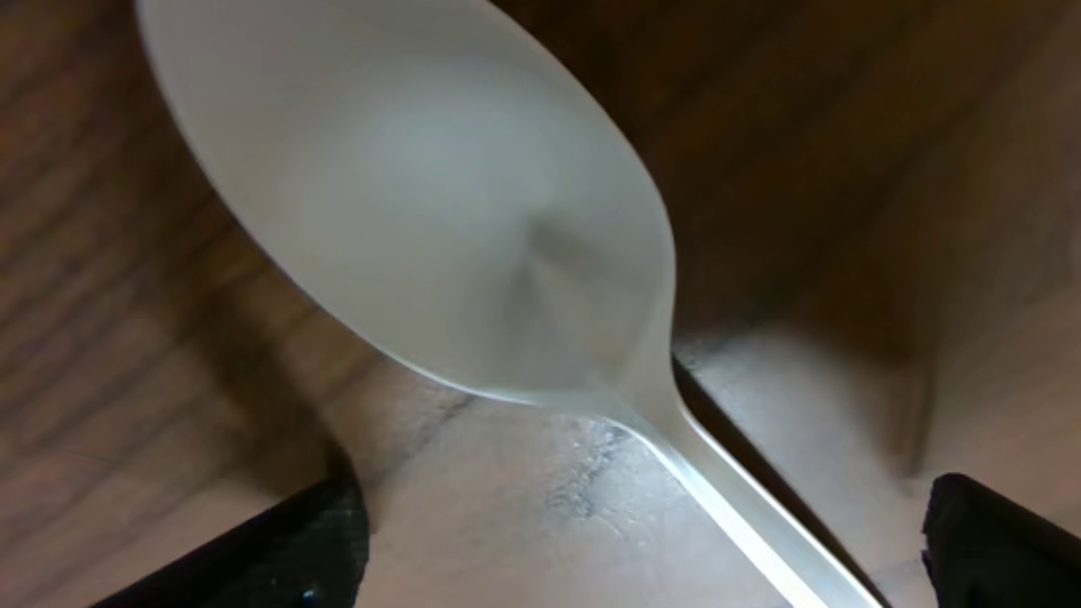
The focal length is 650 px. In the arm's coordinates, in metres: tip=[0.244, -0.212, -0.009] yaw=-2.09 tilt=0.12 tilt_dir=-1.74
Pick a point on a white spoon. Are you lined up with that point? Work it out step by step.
White spoon: pixel (423, 166)
Where the gripper would land: (628, 514)
Error right in the picture ≈ -0.024 m
Error up in the picture ≈ 0.053 m
Picture right, in the arm's axes = (cos(yaw), sin(yaw)) = (cos(-2.09), sin(-2.09)) = (-0.496, -0.868)
Picture up, in the arm's axes = (-sin(yaw), cos(yaw)) = (0.868, -0.496)
Move = error right × picture right + error up × picture up = -0.024 × (-0.496, -0.868) + 0.053 × (0.868, -0.496) = (0.058, -0.005) m
Target = tip + move = (0.244, -0.212) + (0.058, -0.005) = (0.302, -0.217) m
Length of the move = √(0.058² + (-0.005)²) = 0.058 m
Lined up (within 0.02 m)? 0.058 ≥ 0.02, so no
